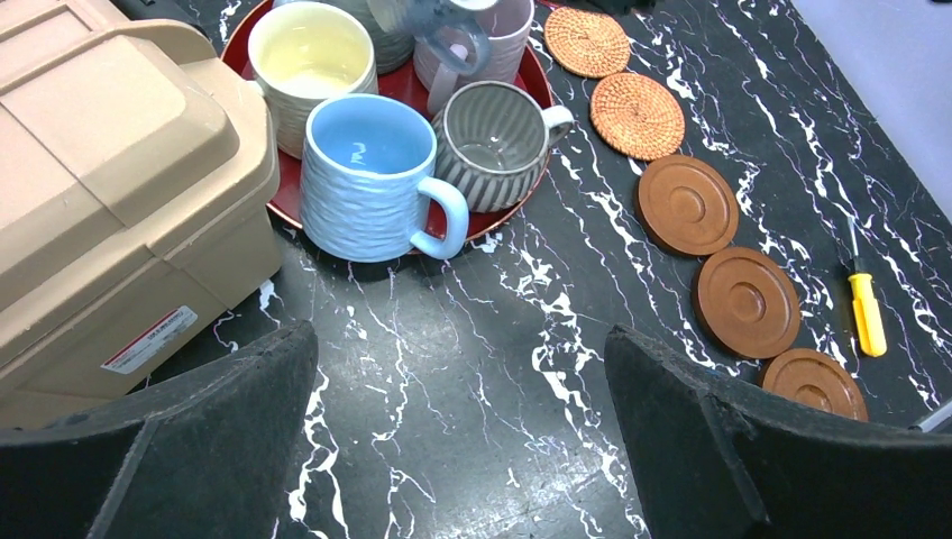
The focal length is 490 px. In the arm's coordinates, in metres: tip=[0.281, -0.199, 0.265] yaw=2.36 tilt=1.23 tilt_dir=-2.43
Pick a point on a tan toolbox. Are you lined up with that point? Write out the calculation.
Tan toolbox: at (140, 162)
Going straight down, the gripper lands at: (398, 402)
Offset right in the image ≈ -0.119 m
Offset up in the image ≈ 0.070 m
Image right, in the arm's axes = (cos(yaw), sin(yaw)) = (cos(2.36), sin(2.36)) = (-0.710, 0.704)
Image up, in the arm's axes = (-sin(yaw), cos(yaw)) = (-0.704, -0.710)
Move = offset right × image right + offset up × image up = -0.119 × (-0.710, 0.704) + 0.070 × (-0.704, -0.710) = (0.035, -0.133) m
New position = tip + move = (0.281, -0.199) + (0.035, -0.133) = (0.316, -0.332) m
Distance to move = √(0.035² + (-0.133)²) = 0.138 m
Lined up (within 0.02 m)? 0.138 ≥ 0.02, so no
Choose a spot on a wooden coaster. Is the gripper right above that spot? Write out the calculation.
Wooden coaster: at (802, 376)
Going straight down, the gripper lands at: (398, 402)
Offset right in the image ≈ 0.369 m
Offset up in the image ≈ 0.028 m
Image right, in the arm's axes = (cos(yaw), sin(yaw)) = (cos(2.36), sin(2.36)) = (-0.710, 0.704)
Image up, in the arm's axes = (-sin(yaw), cos(yaw)) = (-0.704, -0.710)
Move = offset right × image right + offset up × image up = 0.369 × (-0.710, 0.704) + 0.028 × (-0.704, -0.710) = (-0.282, 0.240) m
New position = tip + move = (0.281, -0.199) + (-0.282, 0.240) = (-0.001, 0.041) m
Distance to move = √((-0.282)² + 0.240²) = 0.370 m
Lined up (within 0.02 m)? 0.370 ≥ 0.02, so no
